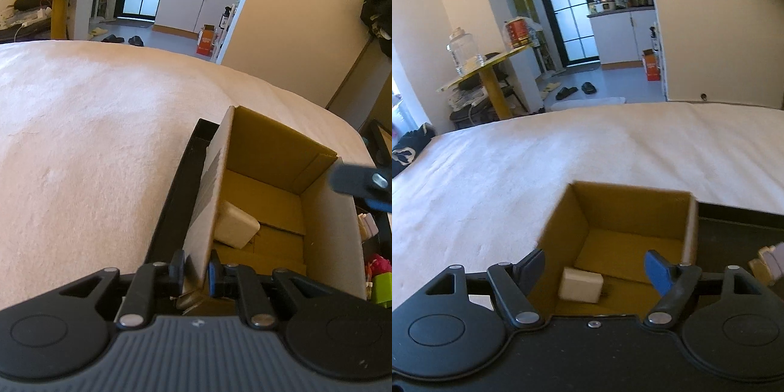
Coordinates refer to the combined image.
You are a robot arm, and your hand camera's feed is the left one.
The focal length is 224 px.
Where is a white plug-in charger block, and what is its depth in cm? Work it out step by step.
Pixel: (236, 225)
Edge pixels: (224, 244), (244, 211)
Size in pixels = sqrt((244 - 224)^2 + (244 - 211)^2) = 39 px
Real size: about 3.9 cm
Depth = focal length * real size / size in pixels = 224 * 3.9 / 39 = 22.4 cm
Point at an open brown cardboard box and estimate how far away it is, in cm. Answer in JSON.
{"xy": [332, 229], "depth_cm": 22.0}
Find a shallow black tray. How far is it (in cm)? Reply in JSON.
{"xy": [170, 205], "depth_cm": 24.8}
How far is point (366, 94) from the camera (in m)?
1.064
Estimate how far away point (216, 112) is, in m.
0.407
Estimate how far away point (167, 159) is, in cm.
29.2
